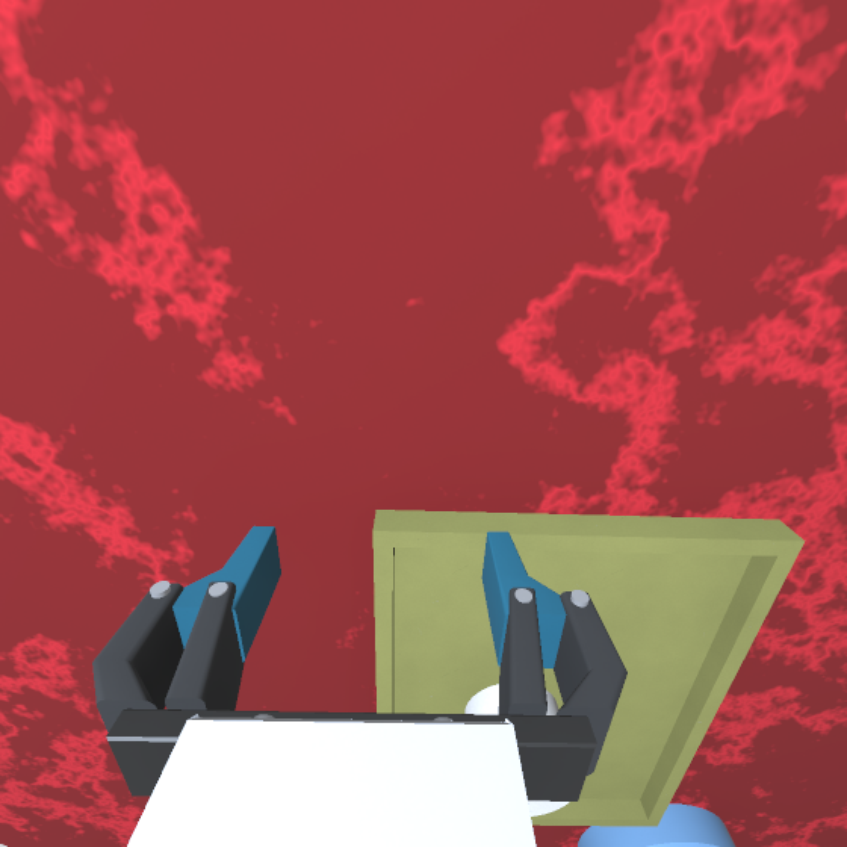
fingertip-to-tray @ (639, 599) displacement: 10.2 centimeters right, 3.7 centimeters down, 1.5 centimeters forward
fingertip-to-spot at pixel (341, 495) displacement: 1.6 centimeters left, 1.2 centimeters up, 1.7 centimeters forward
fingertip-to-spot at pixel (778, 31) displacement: 9.8 centimeters right, 14.3 centimeters up, 1.5 centimeters forward
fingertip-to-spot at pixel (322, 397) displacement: 1.9 centimeters left, 5.0 centimeters up, 1.7 centimeters forward
